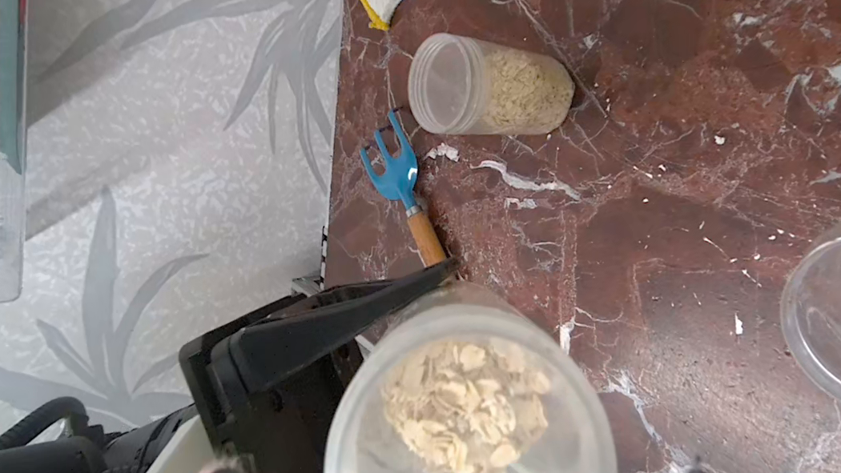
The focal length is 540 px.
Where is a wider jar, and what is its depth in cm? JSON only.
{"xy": [478, 86], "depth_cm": 35.8}
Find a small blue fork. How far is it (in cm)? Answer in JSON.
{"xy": [398, 179], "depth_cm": 57.9}
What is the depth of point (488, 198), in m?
0.513
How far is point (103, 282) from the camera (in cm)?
64.7
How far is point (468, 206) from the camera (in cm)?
53.4
